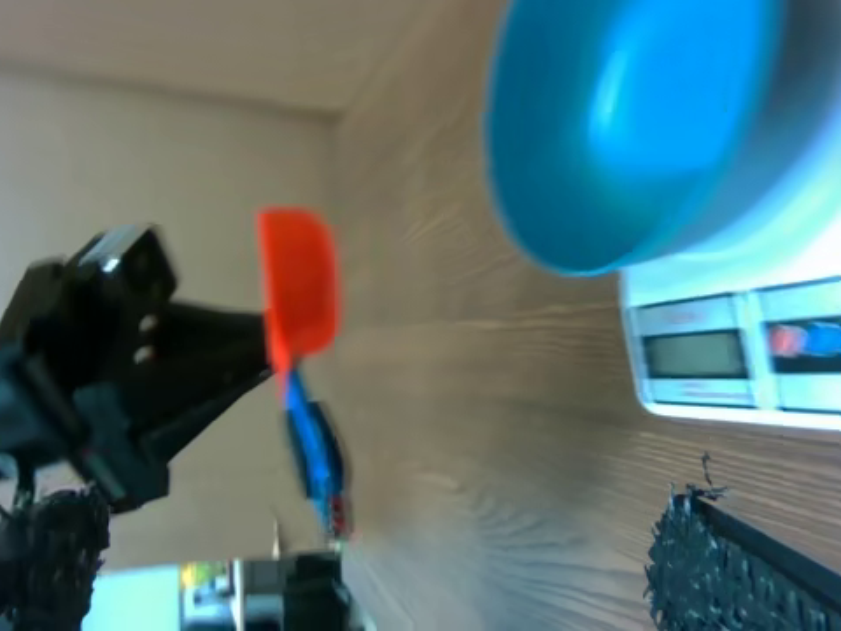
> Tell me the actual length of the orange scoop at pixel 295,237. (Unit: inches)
2.3
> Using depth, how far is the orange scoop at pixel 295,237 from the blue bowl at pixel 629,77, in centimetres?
20.8
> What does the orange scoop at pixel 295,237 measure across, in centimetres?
2.8
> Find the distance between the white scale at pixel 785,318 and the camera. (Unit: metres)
0.245
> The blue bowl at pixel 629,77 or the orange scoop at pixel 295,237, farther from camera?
blue bowl
